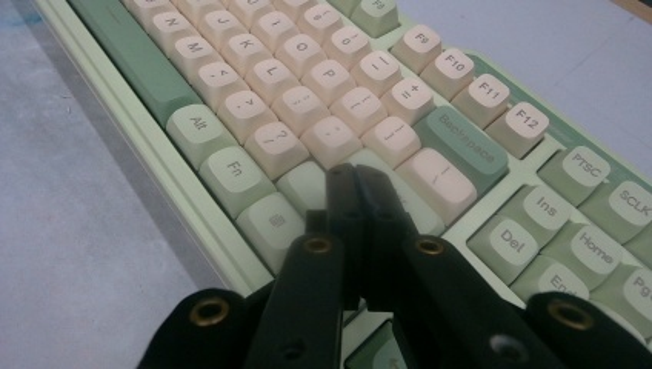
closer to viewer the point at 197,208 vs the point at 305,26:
the point at 197,208
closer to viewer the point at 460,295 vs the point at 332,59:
the point at 460,295
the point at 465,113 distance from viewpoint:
140 mm
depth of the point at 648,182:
134 mm
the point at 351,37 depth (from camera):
147 mm
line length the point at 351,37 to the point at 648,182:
136 mm
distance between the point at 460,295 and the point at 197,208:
85 mm
